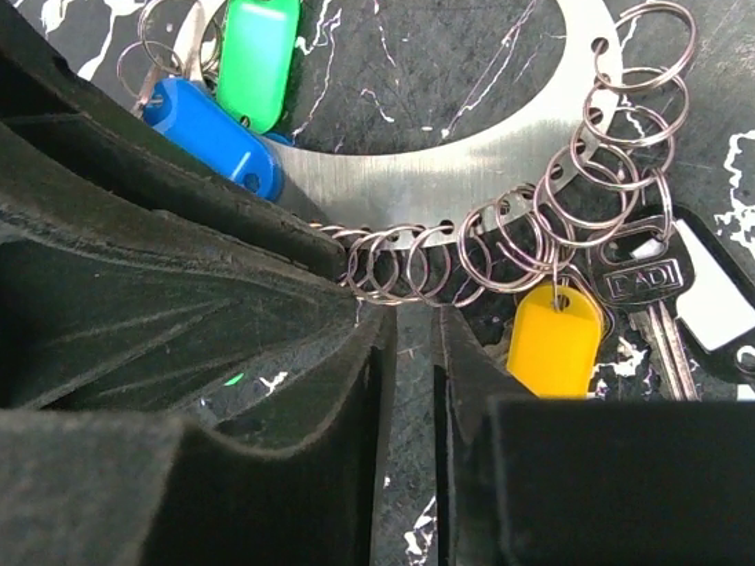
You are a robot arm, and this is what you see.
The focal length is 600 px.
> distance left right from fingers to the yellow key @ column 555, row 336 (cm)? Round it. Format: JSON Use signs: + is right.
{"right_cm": 4}
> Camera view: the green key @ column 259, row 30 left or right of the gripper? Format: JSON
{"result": "left"}
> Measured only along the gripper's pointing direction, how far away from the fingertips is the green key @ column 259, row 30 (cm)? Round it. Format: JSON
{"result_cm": 8}
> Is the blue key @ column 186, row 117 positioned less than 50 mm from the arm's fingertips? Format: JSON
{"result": false}
